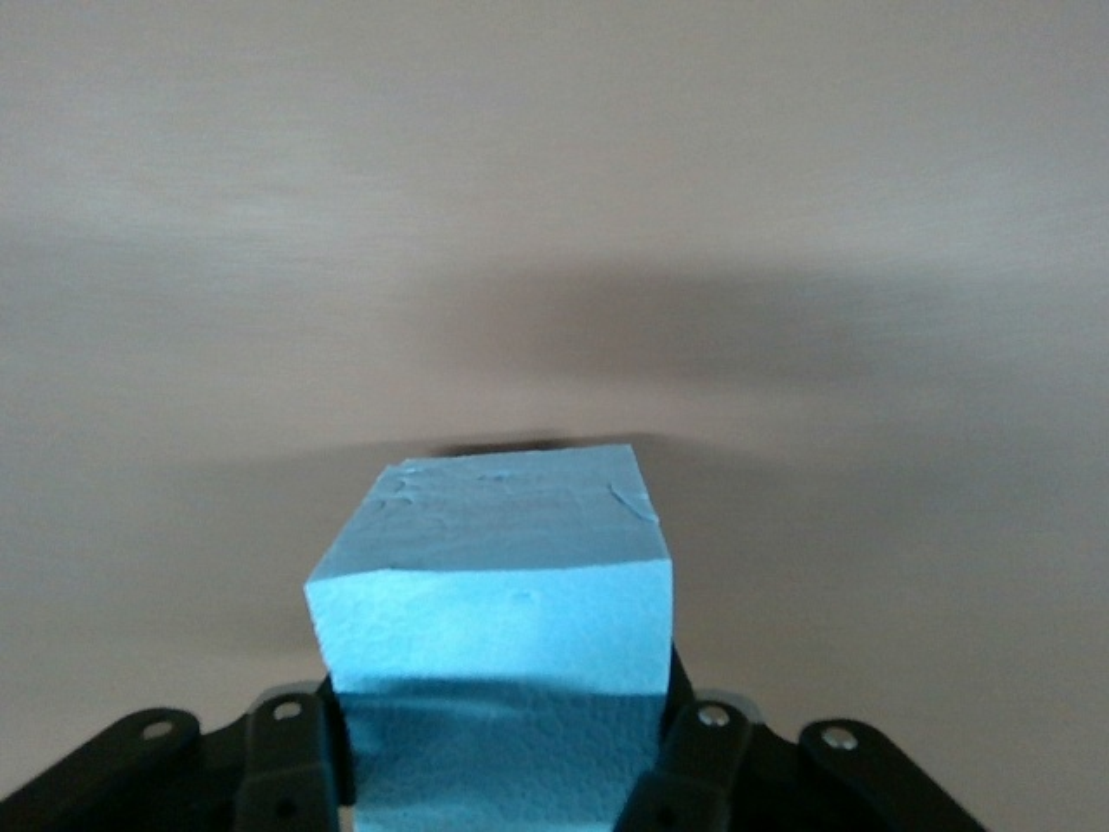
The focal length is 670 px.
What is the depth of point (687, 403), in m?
0.19
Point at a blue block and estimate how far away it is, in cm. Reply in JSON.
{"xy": [491, 598], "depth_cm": 10.8}
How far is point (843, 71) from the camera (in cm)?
17.5
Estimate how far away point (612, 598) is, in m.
0.11
